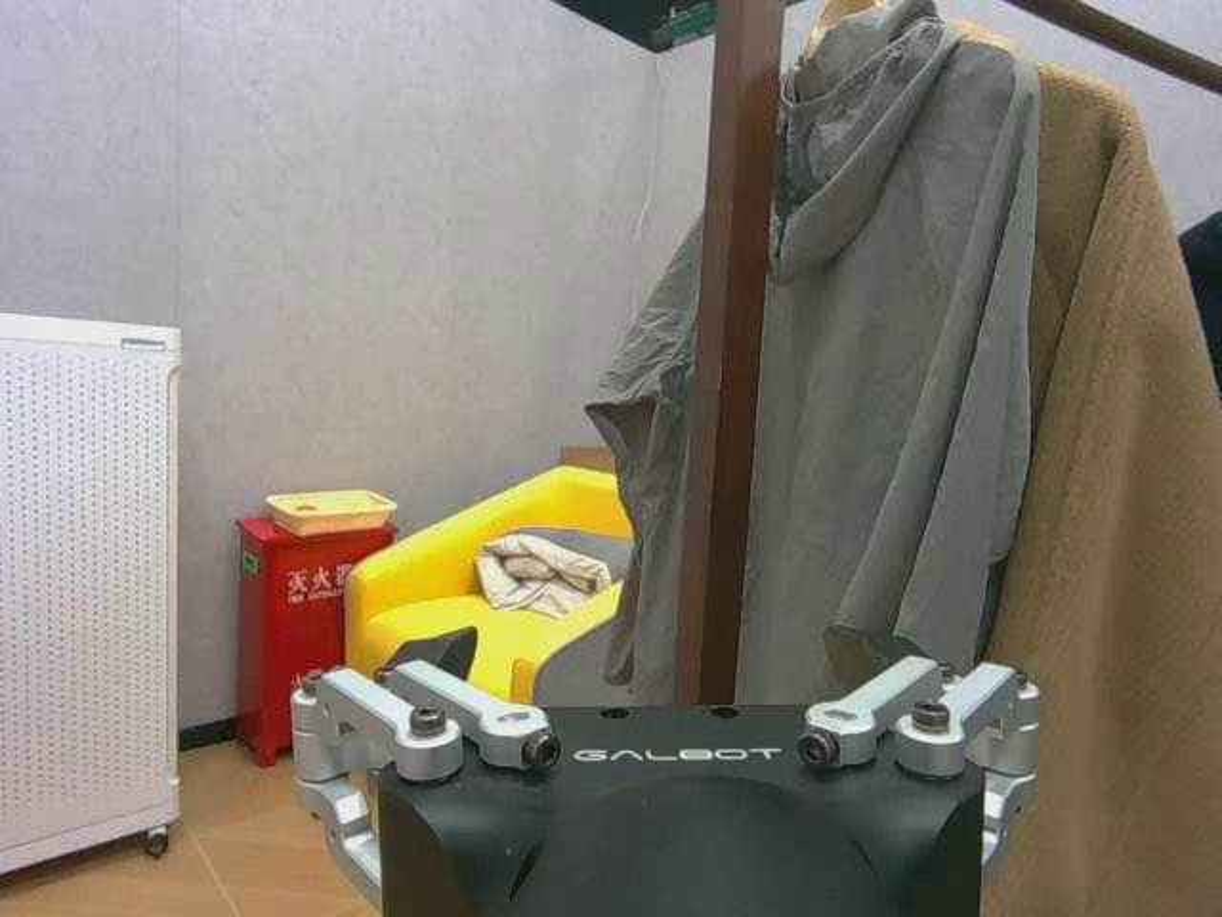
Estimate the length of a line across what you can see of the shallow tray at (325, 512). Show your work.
Physical size ≈ 30.2 cm
Opposite edges: (272, 516), (396, 508)
Apparent size = √((396 - 272)² + (516 - 508)²) = 124 px
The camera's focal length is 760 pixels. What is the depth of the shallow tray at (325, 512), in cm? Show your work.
Depth = focal length × physical size / apparent size = 760 × 30.2 / 124 = 185.1 cm
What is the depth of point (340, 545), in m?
1.91
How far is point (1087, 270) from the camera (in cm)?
44.8
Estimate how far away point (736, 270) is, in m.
0.57
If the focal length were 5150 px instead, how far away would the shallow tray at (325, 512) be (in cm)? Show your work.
Depth = focal length × physical size / apparent size = 5150 × 30.2 / 124 = 1254.3 cm
